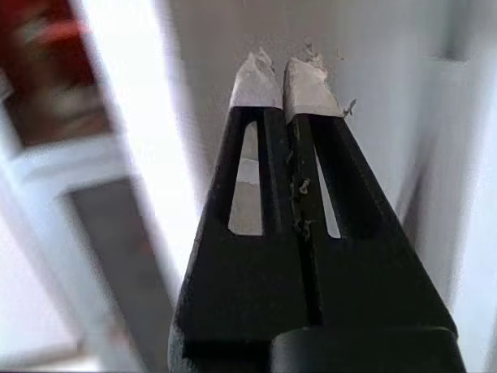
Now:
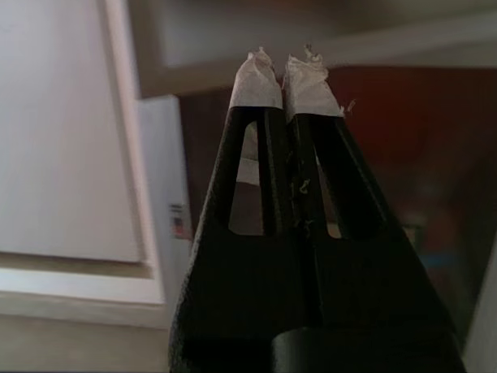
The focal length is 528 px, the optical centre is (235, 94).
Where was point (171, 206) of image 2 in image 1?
[99, 317]
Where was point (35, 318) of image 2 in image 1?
out of view
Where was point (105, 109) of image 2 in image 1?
out of view
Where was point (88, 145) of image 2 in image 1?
out of view
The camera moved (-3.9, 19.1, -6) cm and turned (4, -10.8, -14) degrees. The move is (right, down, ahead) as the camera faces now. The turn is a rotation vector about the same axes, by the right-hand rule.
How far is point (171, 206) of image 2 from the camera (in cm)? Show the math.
In image 1: (99, 317)
Lens distortion: small
Corrected for the turn = (99, 317) rotated by (-4, 10.8, 14) degrees = (145, 324)
Shift in y = 324 - 206 = 118 px
Pixels from centre = 324 - 94 = 230 px
Depth = (focal length × move down - pixels from centre × move ahead) / shift = (528 × 19.1 - 230 × (-6)) / 118 = (10084.8 - (-1380)) / 118 = 11464.8 / 118 = 97.2 cm
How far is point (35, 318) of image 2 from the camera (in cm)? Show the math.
In image 1: out of view, so can't triangulate
Depth ≈ 146.1 cm
